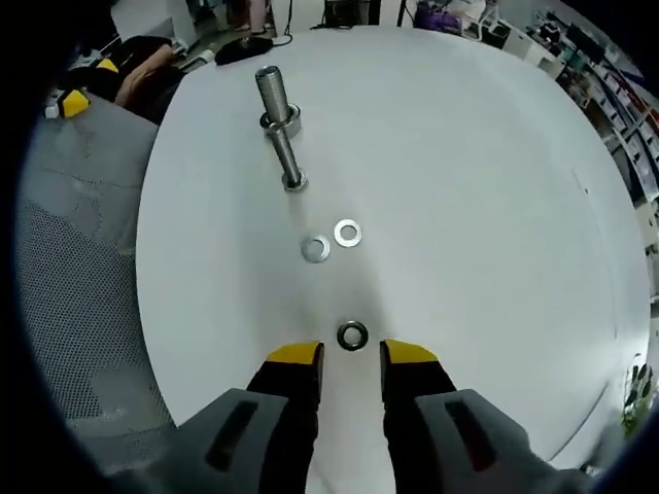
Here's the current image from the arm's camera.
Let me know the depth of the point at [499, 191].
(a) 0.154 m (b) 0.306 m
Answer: (a)
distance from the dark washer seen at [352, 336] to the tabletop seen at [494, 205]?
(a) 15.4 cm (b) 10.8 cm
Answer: (a)
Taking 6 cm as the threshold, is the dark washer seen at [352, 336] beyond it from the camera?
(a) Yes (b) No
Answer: (a)
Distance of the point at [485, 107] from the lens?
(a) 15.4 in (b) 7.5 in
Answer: (b)
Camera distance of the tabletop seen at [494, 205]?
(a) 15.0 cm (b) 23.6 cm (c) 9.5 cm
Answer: (a)
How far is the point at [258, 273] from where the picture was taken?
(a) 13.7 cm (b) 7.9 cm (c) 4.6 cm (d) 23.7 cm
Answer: (a)
